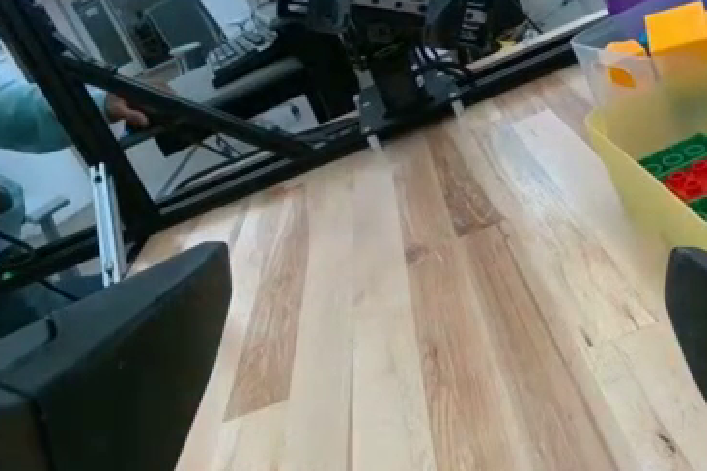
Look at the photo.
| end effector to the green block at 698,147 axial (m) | 0.31 |
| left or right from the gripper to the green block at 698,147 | right |
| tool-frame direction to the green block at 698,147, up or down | down |
